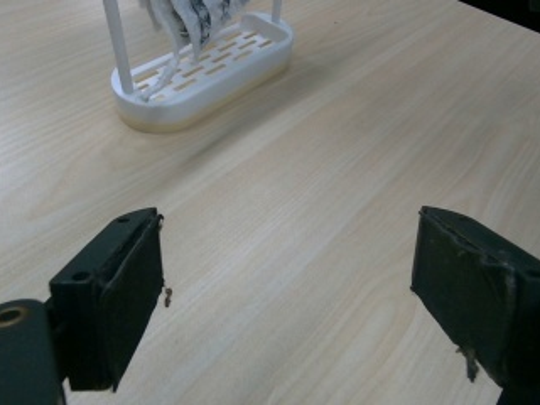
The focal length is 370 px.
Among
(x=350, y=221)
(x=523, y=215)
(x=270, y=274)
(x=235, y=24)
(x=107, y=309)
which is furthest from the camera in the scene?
(x=235, y=24)

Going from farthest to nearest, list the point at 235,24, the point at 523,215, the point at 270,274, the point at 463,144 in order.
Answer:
the point at 235,24 → the point at 463,144 → the point at 523,215 → the point at 270,274

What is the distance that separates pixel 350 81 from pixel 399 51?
83 mm

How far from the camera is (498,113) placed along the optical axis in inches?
12.37

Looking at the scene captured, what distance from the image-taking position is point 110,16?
0.20 m

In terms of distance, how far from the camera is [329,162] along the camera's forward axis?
0.839 feet

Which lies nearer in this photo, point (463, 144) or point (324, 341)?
point (324, 341)

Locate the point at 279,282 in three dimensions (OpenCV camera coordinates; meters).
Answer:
(0.005, 0.042, 0.194)

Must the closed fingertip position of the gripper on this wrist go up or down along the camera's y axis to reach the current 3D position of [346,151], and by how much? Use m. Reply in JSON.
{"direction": "up", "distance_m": 0.045}

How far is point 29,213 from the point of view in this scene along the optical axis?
204mm

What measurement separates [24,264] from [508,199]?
0.30 meters

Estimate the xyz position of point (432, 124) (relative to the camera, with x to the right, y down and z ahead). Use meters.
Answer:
(0.130, -0.063, 0.297)

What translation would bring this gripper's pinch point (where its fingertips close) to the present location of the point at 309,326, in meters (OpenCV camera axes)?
(0.013, 0.054, 0.069)

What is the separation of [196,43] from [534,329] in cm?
20.0

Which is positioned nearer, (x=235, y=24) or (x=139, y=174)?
(x=139, y=174)

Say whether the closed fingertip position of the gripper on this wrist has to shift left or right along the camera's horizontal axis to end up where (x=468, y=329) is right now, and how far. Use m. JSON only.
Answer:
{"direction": "right", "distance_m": 0.035}

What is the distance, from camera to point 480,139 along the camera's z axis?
11.44 inches

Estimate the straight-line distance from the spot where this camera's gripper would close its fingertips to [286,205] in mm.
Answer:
114

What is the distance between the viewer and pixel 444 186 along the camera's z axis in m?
0.25

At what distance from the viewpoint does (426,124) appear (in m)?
0.30

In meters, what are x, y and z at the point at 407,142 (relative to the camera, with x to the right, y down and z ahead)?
(0.104, -0.045, 0.280)

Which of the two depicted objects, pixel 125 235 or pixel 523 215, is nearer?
pixel 125 235

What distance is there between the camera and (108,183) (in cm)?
22.4

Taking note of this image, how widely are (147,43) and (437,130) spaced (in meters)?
0.26

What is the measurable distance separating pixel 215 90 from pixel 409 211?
0.514 ft

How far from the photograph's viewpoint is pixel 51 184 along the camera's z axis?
218 millimetres

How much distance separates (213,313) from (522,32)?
45.8 cm
